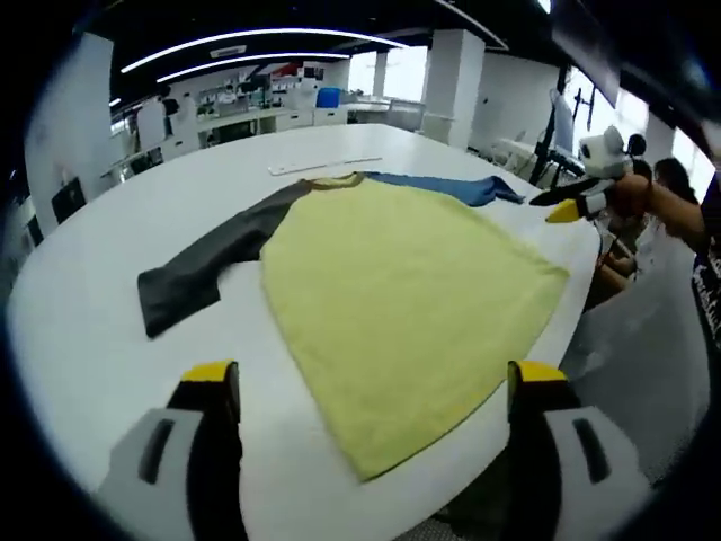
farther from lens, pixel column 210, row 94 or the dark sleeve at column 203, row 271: pixel column 210, row 94
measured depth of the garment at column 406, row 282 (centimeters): 24.8
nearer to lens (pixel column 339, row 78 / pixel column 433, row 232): pixel column 433, row 232
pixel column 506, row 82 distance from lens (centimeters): 311.7
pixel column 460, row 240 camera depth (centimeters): 32.0
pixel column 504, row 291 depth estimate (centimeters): 24.8
